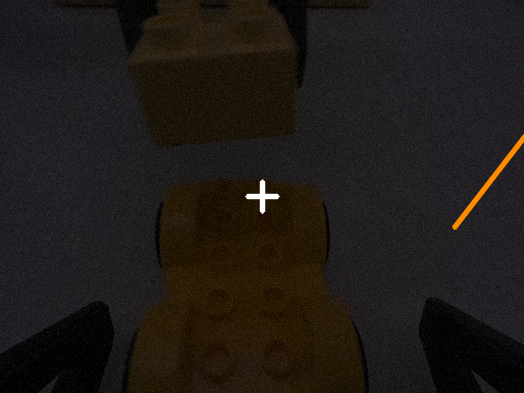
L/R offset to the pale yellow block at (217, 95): 0.4 in left
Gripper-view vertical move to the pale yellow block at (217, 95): Up
